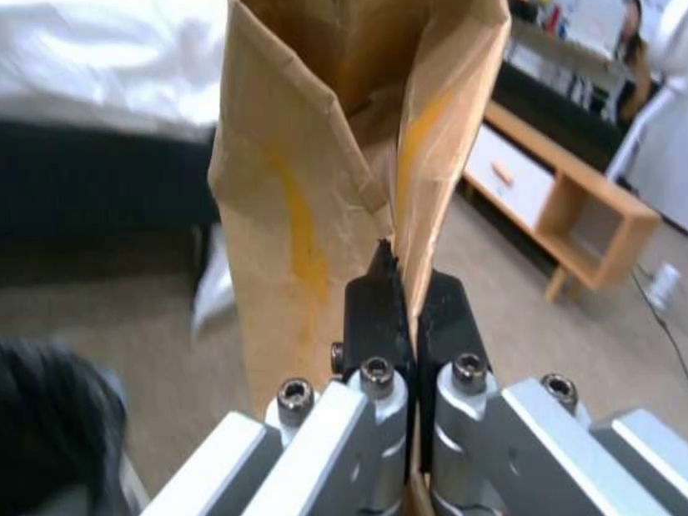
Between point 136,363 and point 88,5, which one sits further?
point 136,363

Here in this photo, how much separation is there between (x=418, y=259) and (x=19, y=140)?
0.781 metres

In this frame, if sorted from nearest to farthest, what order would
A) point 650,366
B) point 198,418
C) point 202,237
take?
point 198,418 < point 202,237 < point 650,366

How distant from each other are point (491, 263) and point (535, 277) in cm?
23.5

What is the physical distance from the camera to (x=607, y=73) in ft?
9.046

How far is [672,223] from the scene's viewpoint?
139.24 inches

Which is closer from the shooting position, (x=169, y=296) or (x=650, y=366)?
(x=169, y=296)

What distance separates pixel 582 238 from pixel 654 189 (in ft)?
8.661

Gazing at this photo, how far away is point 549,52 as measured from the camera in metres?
3.063

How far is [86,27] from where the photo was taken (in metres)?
0.628

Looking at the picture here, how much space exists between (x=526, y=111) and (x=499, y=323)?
1.040 metres

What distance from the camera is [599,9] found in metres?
2.678

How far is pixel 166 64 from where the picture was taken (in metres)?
0.721

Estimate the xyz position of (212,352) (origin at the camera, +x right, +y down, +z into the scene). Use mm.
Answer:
(-293, 158, 913)

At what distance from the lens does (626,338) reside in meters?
1.652

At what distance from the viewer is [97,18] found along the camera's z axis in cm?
63.3

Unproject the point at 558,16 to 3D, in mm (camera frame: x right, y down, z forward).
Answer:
(1612, -1364, 2998)

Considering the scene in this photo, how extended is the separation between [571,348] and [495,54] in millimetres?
1589

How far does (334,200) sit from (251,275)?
43mm

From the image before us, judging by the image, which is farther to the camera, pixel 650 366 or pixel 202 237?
pixel 650 366

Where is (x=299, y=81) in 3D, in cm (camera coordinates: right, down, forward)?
(-1.3, -3.9, 11.9)

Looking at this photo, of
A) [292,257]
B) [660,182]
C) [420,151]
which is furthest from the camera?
[660,182]

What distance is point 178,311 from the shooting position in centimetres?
97.1
